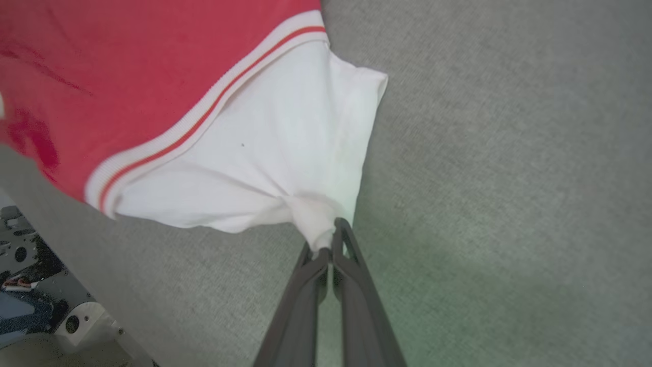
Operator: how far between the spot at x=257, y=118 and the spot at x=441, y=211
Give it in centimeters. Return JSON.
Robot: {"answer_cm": 11.3}
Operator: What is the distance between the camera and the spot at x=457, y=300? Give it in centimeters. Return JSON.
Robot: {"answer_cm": 13.2}
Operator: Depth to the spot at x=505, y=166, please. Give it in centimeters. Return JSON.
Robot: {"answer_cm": 14.3}
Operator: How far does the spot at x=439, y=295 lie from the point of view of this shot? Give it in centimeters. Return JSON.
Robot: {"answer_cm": 13.3}
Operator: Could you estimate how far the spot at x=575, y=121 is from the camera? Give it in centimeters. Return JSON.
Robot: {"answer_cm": 13.8}
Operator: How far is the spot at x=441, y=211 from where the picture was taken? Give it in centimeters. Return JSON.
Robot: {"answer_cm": 14.1}
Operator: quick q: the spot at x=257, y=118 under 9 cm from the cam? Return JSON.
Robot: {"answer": false}
